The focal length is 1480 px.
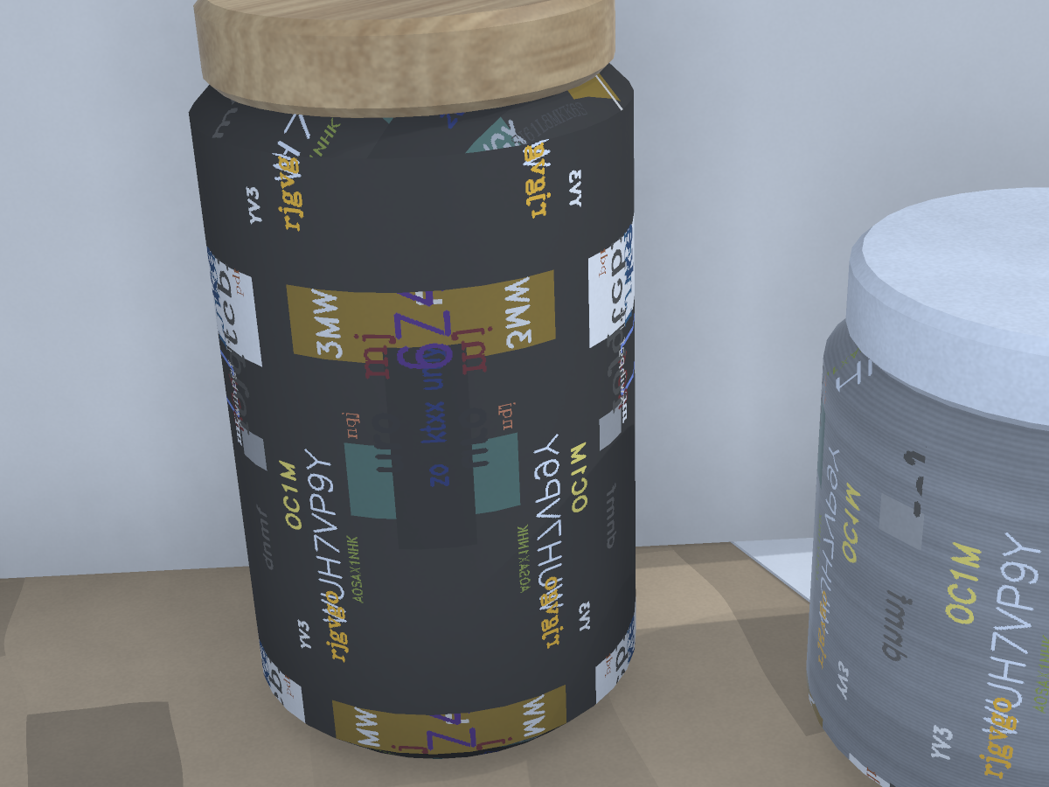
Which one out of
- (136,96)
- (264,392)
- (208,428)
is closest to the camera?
(264,392)

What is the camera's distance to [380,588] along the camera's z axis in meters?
0.261

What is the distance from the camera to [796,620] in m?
0.321

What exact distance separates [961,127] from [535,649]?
14.1cm

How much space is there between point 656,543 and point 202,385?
0.111 m

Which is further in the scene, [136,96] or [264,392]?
[136,96]

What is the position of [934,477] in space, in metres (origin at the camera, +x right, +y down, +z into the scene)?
(0.064, 0.013, 0.231)

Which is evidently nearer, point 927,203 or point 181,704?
point 927,203

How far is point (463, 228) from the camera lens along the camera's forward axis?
0.764 ft

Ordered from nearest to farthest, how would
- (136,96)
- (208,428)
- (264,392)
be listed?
(264,392) < (136,96) < (208,428)

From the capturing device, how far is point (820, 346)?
32.9 centimetres

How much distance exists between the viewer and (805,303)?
325 millimetres

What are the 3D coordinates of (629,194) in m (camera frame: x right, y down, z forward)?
(0.018, -0.035, 0.260)

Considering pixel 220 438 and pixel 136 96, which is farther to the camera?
pixel 220 438

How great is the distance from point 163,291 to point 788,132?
0.137 meters

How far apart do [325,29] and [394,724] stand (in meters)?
0.126

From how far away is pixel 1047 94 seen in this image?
1.007ft

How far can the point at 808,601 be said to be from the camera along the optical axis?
1.074 ft

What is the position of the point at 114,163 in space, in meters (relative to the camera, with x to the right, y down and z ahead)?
(-0.085, -0.047, 0.306)

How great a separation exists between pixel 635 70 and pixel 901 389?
0.323 feet

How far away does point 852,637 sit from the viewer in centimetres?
25.9

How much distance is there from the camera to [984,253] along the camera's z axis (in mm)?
250

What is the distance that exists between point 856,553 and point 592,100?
0.289ft
